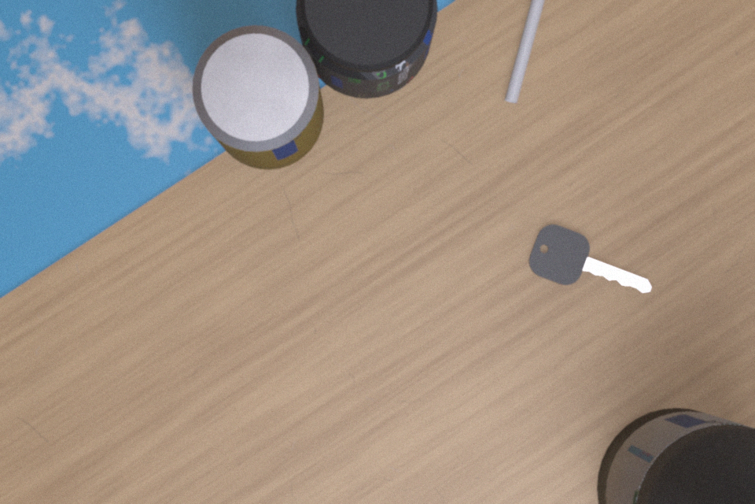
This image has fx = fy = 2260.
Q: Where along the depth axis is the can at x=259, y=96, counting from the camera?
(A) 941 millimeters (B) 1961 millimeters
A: A
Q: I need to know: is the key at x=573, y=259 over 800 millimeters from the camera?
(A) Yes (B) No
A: A
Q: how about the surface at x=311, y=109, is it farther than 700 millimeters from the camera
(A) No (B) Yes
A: B
